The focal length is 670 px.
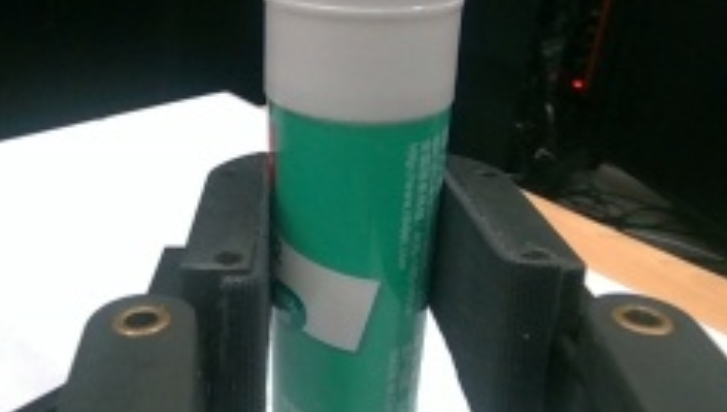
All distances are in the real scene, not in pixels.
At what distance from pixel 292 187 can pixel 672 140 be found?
2000 mm

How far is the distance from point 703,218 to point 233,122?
1.624 m

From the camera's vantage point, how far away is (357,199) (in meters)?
0.084

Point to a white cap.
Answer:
(363, 10)

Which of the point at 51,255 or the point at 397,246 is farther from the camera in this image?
the point at 51,255

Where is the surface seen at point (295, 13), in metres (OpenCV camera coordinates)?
(-0.008, -0.022, 0.074)

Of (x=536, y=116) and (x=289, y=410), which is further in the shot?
(x=536, y=116)

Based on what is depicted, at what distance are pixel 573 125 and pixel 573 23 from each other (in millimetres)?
315

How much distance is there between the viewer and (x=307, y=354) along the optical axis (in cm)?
9.4

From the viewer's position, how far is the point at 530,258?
2.98 inches

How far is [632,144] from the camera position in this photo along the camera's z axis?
204.4cm

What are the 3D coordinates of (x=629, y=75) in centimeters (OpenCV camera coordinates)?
(75.9, -37.9, 202.2)

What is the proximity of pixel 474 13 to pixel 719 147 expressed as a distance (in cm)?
73.3

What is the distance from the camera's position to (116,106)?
1.217m

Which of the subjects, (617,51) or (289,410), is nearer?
(289,410)

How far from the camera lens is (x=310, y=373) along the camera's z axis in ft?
0.309

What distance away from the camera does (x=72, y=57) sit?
1117mm

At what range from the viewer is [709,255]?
72.38 inches
